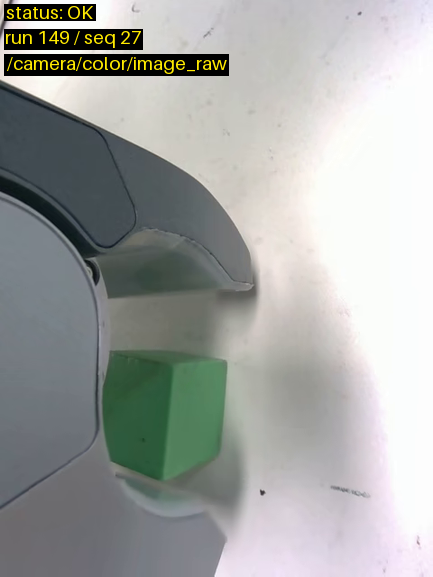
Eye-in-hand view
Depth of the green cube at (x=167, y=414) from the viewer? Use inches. 4.6 inches
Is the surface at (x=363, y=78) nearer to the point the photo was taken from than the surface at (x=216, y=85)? yes
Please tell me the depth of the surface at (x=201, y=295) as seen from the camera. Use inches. 6.6 inches
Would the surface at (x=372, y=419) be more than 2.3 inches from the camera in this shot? yes
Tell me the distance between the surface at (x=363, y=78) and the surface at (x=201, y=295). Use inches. 4.5 inches
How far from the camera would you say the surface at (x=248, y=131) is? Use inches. 6.6 inches
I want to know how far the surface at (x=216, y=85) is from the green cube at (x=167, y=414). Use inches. 6.4 inches
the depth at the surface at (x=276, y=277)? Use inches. 5.9 inches
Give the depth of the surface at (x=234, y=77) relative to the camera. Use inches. 7.0 inches
